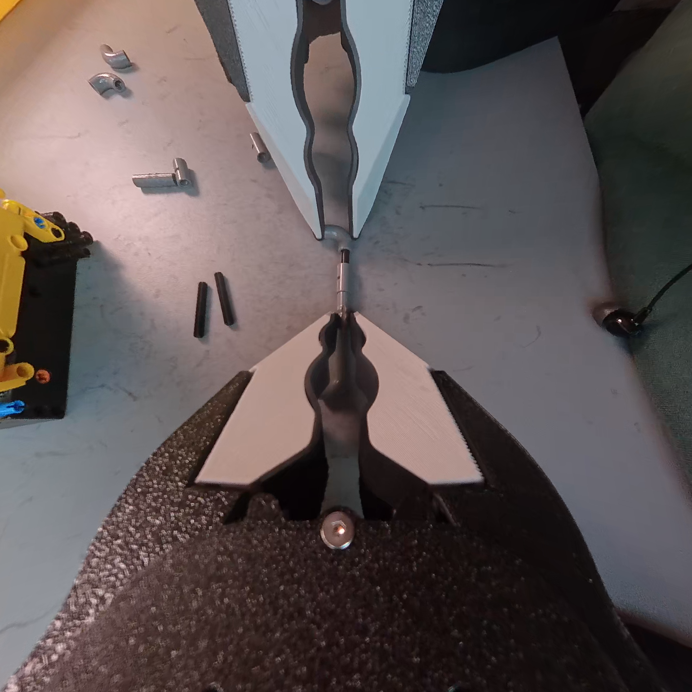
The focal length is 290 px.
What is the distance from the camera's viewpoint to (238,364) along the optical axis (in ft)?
0.50

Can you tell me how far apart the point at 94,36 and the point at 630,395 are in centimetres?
41.1

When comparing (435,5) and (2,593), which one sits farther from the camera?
(2,593)

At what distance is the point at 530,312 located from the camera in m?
0.15

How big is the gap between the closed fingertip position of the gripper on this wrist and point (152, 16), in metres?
0.27

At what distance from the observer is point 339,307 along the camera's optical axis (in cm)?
15.3

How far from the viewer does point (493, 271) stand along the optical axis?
0.16 m

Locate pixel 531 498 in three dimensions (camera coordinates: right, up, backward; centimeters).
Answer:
(3.9, -3.2, -6.1)

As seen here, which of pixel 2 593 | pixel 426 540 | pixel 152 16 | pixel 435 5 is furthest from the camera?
pixel 152 16

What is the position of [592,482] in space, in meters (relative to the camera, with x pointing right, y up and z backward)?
(0.114, -0.063, -0.134)

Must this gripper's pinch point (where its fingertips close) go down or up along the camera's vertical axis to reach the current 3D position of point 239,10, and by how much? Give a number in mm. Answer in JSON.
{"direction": "up", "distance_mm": 106}

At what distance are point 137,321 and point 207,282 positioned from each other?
0.139 ft

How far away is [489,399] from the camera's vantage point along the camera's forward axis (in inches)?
5.68

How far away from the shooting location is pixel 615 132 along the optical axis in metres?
0.16

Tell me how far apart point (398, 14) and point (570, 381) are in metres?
0.17

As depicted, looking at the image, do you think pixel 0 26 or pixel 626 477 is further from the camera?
pixel 0 26

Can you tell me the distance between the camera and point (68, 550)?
13.3 cm

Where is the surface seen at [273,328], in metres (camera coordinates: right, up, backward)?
(-0.039, 0.010, -0.156)

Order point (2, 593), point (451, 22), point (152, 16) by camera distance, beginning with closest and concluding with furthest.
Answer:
point (2, 593)
point (451, 22)
point (152, 16)

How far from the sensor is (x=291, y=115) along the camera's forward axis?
0.12m

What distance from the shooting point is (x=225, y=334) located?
0.512ft

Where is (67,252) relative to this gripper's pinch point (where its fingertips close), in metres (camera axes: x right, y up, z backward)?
(-0.148, 0.035, -0.001)

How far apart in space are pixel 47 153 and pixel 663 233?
0.35m

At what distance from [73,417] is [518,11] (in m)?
0.35

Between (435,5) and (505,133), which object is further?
(505,133)

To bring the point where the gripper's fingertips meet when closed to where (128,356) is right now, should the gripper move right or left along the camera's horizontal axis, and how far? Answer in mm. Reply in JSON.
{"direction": "left", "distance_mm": 116}

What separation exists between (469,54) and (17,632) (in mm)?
387
